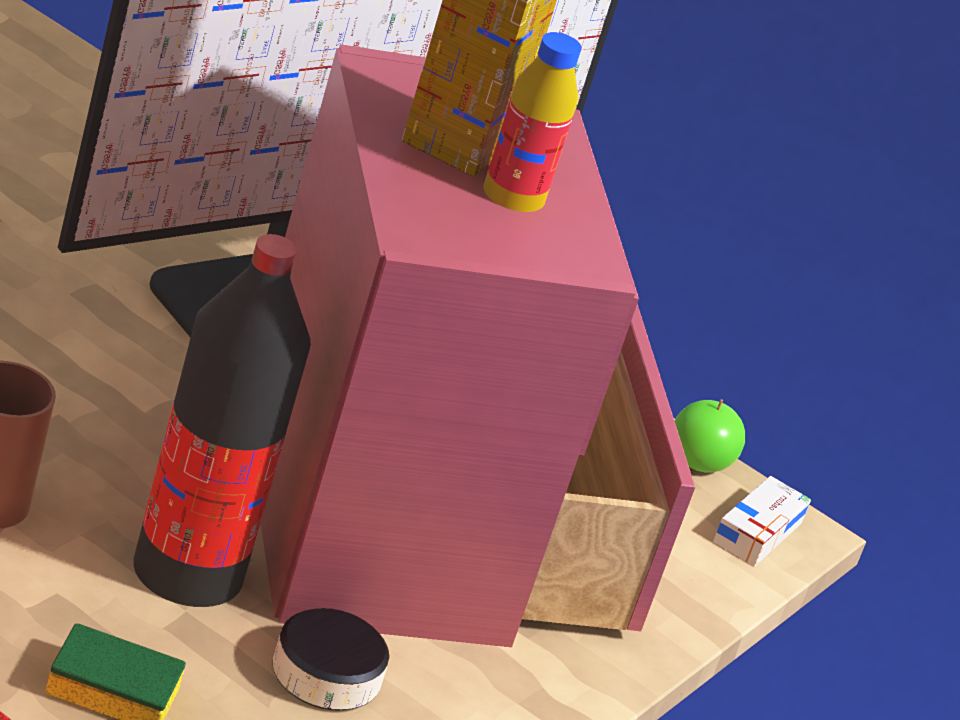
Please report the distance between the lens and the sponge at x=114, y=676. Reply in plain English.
The distance from the camera to the sponge at x=114, y=676 comes out to 240 centimeters.
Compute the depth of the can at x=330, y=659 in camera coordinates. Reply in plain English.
The camera depth at the can at x=330, y=659 is 247 centimeters.
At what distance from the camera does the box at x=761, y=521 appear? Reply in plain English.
In this image, the depth of the box at x=761, y=521 is roughly 277 centimeters.
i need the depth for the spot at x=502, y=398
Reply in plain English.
From the viewpoint of this photo, the spot at x=502, y=398 is 244 centimeters away.
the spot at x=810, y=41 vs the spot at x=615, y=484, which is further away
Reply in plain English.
Comparing the spot at x=810, y=41 with the spot at x=615, y=484, the object at greater depth is the spot at x=810, y=41.
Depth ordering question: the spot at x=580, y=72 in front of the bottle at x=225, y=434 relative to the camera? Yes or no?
No
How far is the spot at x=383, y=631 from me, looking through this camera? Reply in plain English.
Along the camera's viewing axis, the spot at x=383, y=631 is 256 centimeters out.
